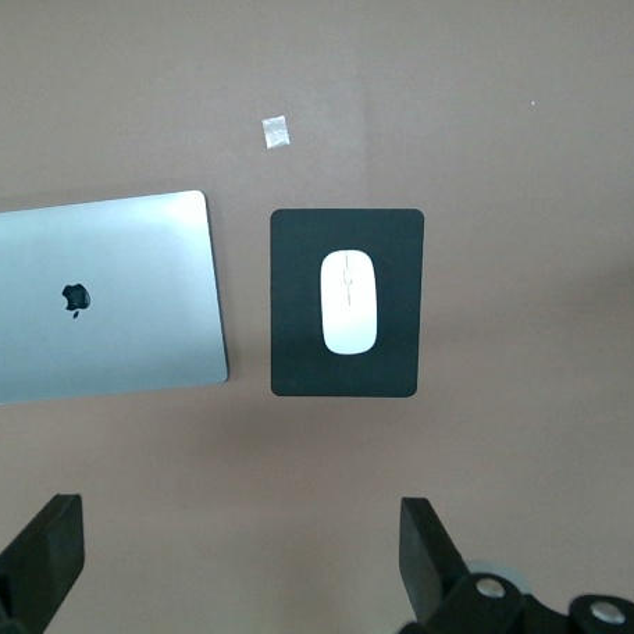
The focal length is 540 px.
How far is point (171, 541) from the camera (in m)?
0.646
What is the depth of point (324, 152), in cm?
56.6
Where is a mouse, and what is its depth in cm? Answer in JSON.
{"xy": [348, 287], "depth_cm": 58.8}
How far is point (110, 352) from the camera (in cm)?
59.9
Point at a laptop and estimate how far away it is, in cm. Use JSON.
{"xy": [85, 299], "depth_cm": 58.9}
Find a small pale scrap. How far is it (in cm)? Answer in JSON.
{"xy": [274, 127], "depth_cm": 56.3}
